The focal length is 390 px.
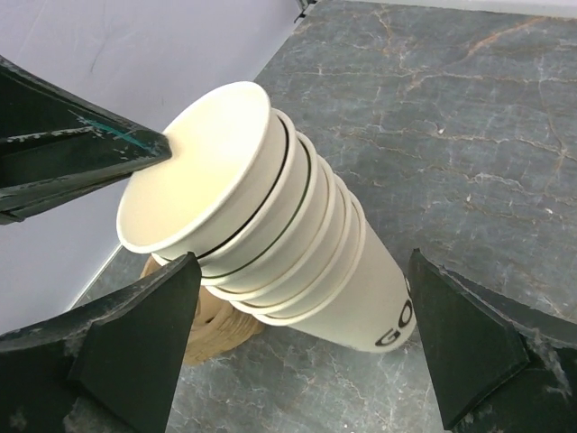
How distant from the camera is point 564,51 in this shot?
13.21 inches

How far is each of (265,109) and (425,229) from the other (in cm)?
22.1

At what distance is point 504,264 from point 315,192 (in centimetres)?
19.8

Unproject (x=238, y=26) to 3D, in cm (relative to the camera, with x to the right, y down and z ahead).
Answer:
(-7.6, -29.1, 60.0)

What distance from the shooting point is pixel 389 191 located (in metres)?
0.364

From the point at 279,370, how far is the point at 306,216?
22.4 cm

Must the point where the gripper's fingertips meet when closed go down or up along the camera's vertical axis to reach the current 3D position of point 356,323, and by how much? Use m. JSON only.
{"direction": "down", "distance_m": 0.043}

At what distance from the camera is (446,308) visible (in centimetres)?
10.8

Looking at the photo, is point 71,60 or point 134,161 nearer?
point 134,161

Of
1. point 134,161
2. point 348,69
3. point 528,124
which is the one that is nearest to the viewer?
point 134,161

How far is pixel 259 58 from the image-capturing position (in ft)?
1.939

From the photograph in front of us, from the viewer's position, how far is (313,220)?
0.164 metres

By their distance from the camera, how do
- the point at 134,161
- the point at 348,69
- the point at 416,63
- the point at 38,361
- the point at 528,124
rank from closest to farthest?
the point at 38,361, the point at 134,161, the point at 528,124, the point at 416,63, the point at 348,69

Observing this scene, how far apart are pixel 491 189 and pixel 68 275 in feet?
1.938

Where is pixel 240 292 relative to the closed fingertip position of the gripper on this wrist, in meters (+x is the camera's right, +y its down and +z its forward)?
(-0.027, 0.017, 0.026)

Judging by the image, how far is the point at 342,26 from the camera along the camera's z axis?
52.1 centimetres

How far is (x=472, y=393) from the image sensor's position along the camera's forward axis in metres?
0.092

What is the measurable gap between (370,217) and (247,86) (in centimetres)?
22.0

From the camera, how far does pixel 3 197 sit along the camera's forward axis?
0.165m

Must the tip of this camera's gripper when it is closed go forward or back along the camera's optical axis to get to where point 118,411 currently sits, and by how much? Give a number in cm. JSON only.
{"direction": "back", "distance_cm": 6.0}

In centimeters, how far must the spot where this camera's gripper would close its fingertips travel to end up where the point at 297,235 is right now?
1.4

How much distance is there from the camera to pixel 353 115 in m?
0.433

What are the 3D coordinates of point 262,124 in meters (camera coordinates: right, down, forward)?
(-0.010, -0.035, 0.149)

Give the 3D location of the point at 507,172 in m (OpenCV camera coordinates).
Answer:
(0.182, -0.036, 0.313)

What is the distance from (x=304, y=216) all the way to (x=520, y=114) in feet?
0.909

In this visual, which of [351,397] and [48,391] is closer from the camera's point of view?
[48,391]

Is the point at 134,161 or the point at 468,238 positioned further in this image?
the point at 468,238
